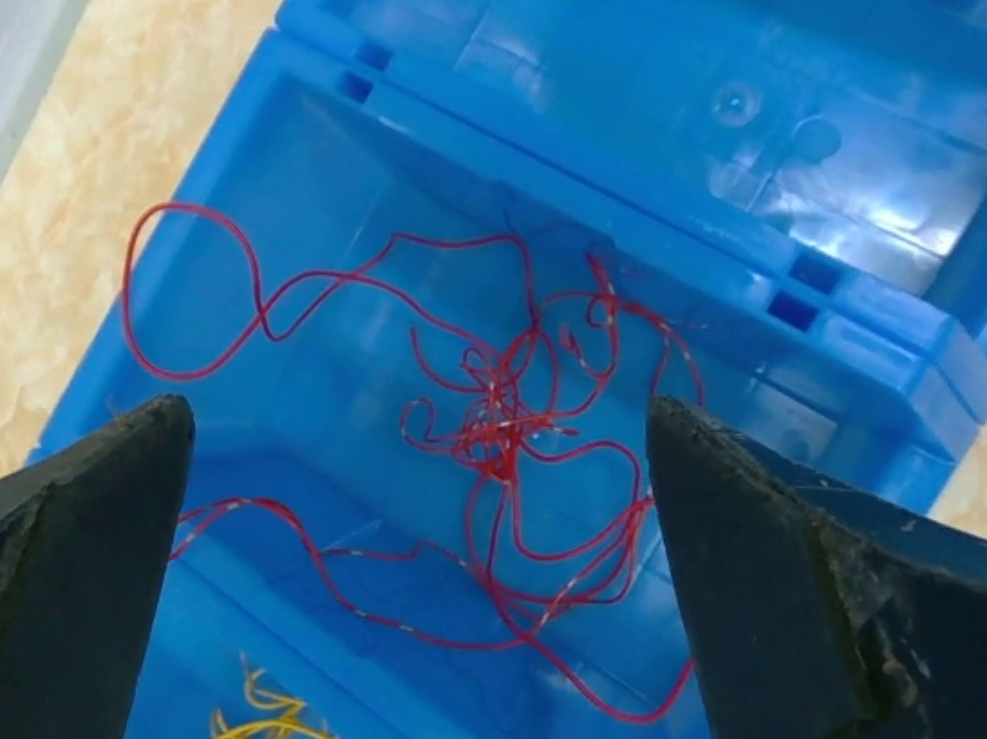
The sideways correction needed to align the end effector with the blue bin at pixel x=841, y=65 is 6 in to the right.
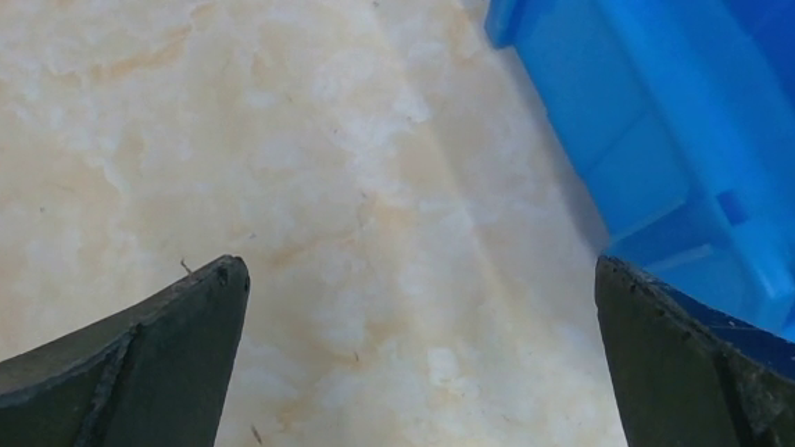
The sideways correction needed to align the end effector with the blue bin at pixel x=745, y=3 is 7 in to the right.
